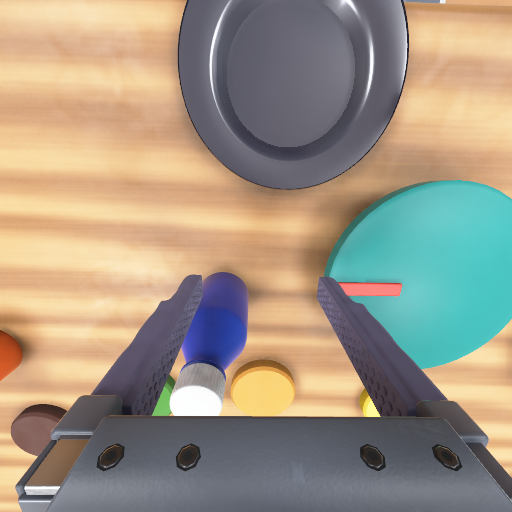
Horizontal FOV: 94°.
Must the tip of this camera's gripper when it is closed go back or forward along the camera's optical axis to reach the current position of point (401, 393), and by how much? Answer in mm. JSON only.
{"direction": "back", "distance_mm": 92}

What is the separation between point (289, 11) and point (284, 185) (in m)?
0.123

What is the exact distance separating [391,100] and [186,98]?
0.517 feet

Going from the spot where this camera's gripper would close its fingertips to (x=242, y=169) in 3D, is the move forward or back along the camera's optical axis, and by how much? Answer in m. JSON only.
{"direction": "forward", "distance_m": 0.030}

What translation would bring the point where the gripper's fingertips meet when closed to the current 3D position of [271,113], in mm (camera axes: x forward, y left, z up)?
(27, -10, 138)

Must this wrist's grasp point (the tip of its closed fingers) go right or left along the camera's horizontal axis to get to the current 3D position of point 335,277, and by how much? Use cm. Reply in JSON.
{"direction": "right", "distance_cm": 6.4}

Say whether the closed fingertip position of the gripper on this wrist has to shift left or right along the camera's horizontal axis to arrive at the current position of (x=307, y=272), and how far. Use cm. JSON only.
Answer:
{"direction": "right", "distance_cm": 5.0}

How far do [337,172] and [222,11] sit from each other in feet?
0.461

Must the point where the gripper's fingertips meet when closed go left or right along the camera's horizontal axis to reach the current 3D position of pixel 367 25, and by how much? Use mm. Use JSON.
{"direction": "right", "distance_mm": 77}

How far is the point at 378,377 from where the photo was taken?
0.280 feet

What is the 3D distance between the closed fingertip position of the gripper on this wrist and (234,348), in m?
0.046

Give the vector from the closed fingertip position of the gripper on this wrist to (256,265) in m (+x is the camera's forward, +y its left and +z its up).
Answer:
(0.072, 0.003, 0.012)

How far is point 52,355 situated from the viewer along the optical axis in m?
0.269

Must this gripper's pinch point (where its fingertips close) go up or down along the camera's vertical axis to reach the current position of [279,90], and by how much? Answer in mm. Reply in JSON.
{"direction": "up", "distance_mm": 154}

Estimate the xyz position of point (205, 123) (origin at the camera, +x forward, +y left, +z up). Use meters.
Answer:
(0.186, 0.040, 0.104)

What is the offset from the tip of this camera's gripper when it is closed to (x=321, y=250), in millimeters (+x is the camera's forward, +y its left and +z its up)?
(68, -62, 27)

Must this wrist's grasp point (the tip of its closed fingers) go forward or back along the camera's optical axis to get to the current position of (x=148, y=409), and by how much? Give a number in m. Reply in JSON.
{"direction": "back", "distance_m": 0.088}

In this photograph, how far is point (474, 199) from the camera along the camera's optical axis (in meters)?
0.181

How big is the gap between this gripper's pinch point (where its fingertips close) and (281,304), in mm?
95

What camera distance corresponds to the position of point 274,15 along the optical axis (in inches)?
6.84
